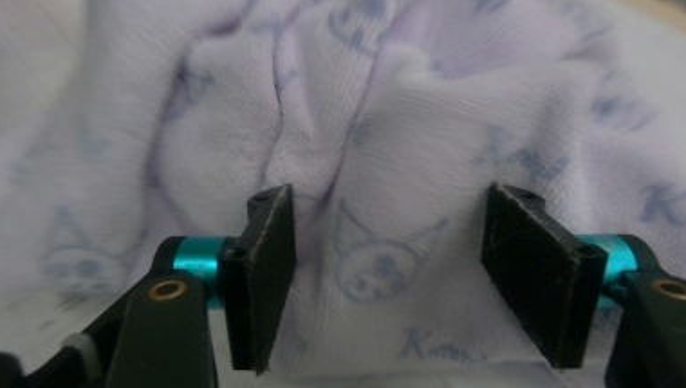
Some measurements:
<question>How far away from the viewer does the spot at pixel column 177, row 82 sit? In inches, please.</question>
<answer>4.9 in</answer>
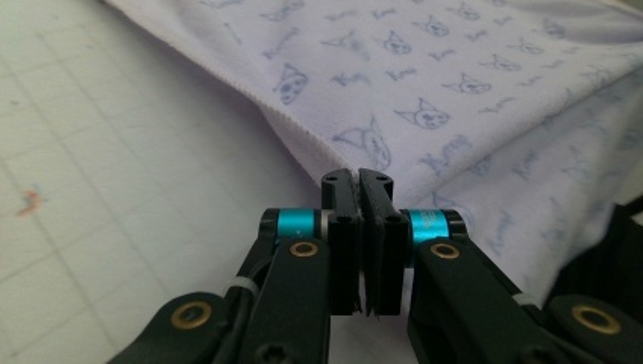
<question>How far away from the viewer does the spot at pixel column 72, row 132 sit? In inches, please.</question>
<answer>5.5 in</answer>
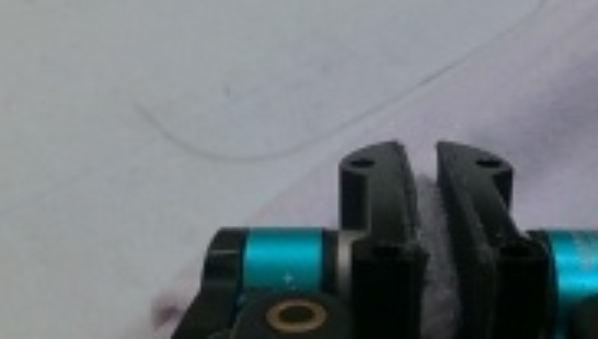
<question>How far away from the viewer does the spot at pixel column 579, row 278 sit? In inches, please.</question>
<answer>3.0 in</answer>
